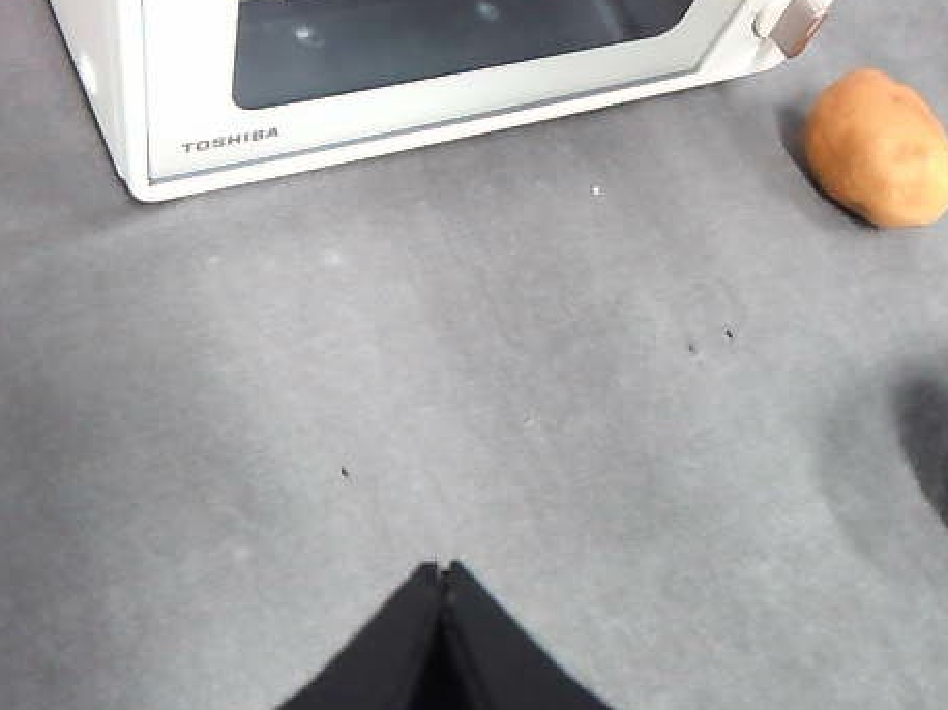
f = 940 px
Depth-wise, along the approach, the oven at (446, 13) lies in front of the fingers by 0.420 m.
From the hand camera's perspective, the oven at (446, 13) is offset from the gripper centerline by 0.090 m up.
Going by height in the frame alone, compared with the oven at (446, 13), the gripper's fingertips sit lower.
